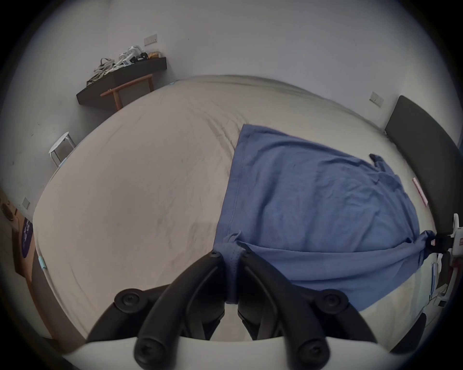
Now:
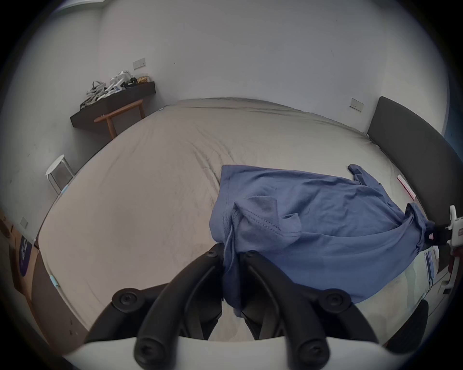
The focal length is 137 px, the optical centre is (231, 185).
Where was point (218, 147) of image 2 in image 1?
[234, 117]
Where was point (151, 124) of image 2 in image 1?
[160, 96]
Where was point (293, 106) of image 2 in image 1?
[311, 91]
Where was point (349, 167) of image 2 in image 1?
[371, 155]
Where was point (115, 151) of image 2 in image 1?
[119, 121]
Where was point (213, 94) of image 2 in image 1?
[227, 71]
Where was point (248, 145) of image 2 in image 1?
[267, 118]
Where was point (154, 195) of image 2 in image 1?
[155, 162]
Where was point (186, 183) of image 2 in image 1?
[195, 151]
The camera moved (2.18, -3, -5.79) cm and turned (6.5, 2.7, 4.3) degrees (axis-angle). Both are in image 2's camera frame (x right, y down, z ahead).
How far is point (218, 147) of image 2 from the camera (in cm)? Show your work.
Match in image 1: (234, 117)
Lens distortion: too large to triangulate
Estimated depth ≈ 45.8 cm
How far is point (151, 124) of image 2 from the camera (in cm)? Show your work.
Match in image 1: (160, 96)
Lens distortion: too large to triangulate
Estimated depth ≈ 64.9 cm
